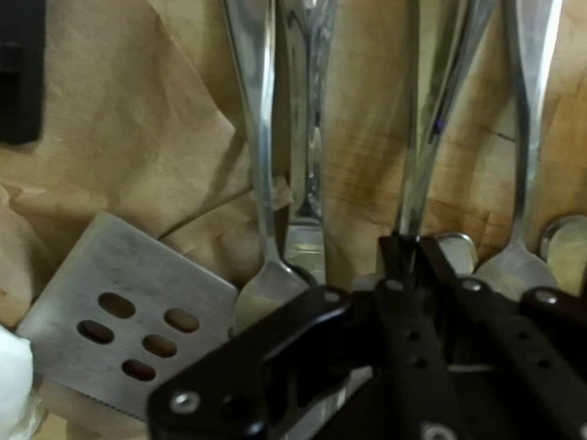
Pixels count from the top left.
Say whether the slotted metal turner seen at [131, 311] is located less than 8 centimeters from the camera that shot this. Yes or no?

No.

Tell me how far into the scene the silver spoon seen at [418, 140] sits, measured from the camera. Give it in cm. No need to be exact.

The silver spoon seen at [418, 140] sits about 16 centimeters away.

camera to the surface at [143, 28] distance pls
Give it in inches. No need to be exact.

I'd say 6 inches.

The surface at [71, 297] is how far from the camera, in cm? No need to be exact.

About 18 centimeters.

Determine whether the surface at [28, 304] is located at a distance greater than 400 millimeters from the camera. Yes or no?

No.

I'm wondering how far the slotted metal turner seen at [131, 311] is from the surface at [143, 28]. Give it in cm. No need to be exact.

About 11 centimeters, straight-line.

